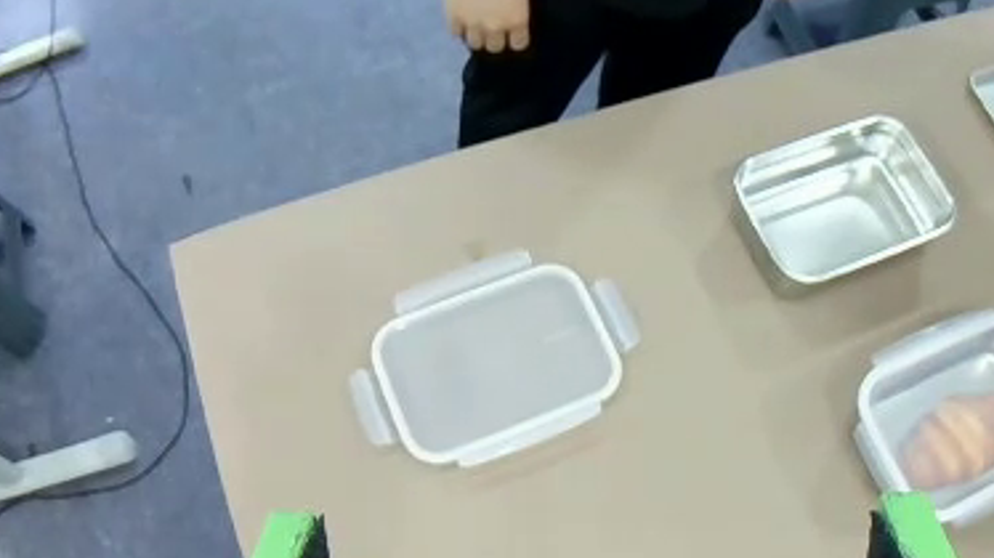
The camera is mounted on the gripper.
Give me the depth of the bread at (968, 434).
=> 29.3 inches.
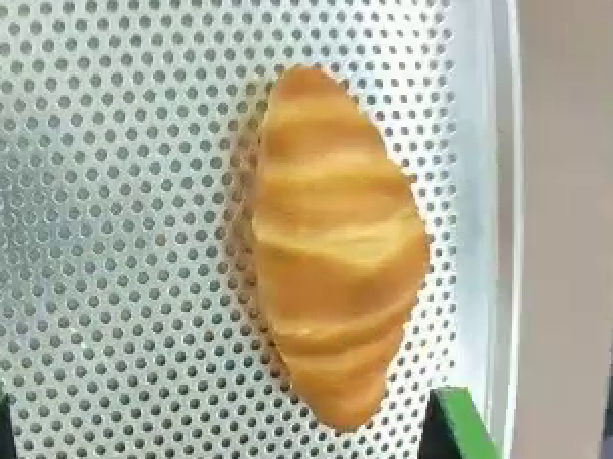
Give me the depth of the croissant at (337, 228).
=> 9.8 inches.
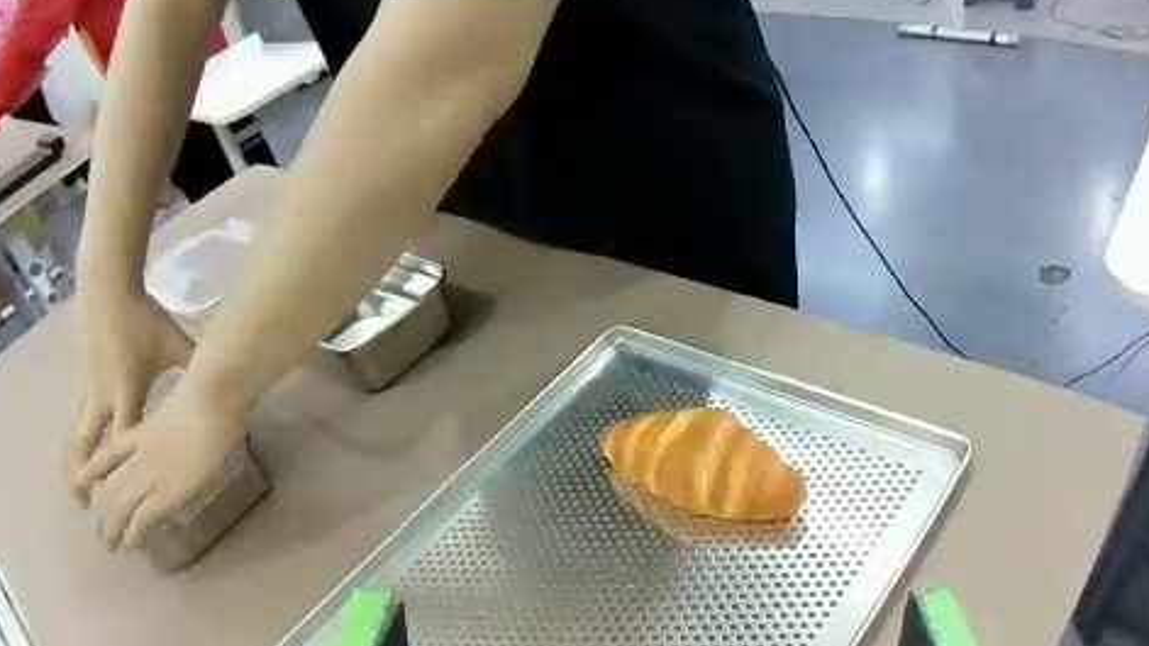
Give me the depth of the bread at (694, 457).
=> 21.0 inches.
